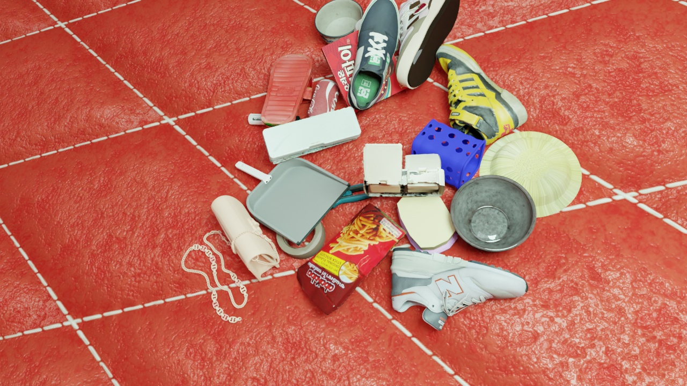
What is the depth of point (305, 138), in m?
0.983
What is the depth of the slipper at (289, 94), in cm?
111.4
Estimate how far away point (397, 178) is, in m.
0.813
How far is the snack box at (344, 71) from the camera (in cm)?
105.6
